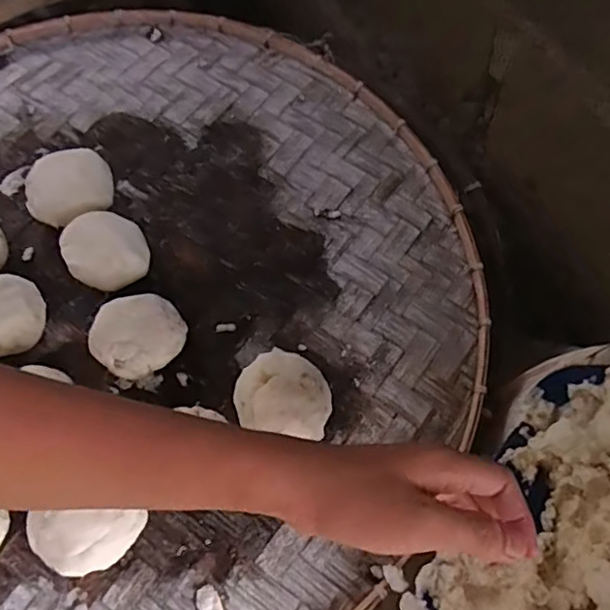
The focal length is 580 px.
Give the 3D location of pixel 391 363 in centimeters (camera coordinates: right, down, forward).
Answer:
(8.1, 5.5, 53.7)

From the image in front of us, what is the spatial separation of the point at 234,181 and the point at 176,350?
7.90 inches

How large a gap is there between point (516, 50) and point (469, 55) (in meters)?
0.078

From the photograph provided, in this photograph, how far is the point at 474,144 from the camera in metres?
0.636

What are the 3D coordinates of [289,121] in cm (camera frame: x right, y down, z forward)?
(-1.7, -20.6, 64.8)

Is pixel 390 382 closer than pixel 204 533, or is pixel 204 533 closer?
pixel 204 533

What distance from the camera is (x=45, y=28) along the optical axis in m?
0.670

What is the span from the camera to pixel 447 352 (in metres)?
0.544

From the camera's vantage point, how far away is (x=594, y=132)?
481 mm

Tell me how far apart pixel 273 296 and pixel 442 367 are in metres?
0.173

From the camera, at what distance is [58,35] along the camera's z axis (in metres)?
0.677

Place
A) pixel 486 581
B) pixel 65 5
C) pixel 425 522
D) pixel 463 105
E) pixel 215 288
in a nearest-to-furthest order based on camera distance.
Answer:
pixel 425 522, pixel 486 581, pixel 215 288, pixel 463 105, pixel 65 5

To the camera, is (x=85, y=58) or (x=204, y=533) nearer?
(x=204, y=533)

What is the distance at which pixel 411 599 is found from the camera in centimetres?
44.8

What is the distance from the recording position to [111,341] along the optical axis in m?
0.490

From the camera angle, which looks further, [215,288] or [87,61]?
[87,61]

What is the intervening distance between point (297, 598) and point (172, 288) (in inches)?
11.67

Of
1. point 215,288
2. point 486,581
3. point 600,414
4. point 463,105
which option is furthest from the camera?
point 463,105

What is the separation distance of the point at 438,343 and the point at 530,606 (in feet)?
0.744

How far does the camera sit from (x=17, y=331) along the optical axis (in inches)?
19.64

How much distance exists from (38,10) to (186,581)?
659 mm

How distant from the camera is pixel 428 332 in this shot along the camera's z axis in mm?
551

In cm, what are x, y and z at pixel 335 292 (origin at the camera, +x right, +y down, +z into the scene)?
(3.0, -1.2, 56.6)
